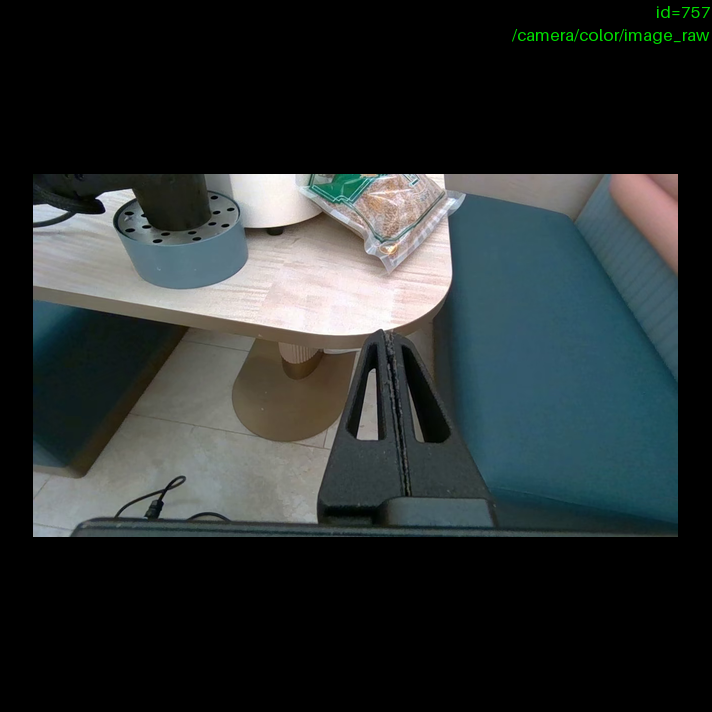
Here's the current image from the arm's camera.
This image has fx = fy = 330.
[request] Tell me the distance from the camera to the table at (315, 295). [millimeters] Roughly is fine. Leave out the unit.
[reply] 345
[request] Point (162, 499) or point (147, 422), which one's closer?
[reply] point (162, 499)
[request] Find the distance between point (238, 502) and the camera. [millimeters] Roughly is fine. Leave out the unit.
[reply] 868
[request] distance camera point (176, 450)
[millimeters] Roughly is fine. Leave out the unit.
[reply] 944
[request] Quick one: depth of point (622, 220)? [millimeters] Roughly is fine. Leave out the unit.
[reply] 989
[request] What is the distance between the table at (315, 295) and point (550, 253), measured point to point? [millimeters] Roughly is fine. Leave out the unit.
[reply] 983
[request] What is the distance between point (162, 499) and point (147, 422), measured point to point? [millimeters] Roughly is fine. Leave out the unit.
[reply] 254
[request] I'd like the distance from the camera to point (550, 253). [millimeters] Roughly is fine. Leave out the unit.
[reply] 1028
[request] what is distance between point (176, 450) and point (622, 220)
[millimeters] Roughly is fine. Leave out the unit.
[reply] 1508
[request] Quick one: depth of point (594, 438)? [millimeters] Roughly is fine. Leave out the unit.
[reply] 623
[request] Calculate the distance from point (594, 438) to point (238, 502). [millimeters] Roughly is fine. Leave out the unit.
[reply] 846
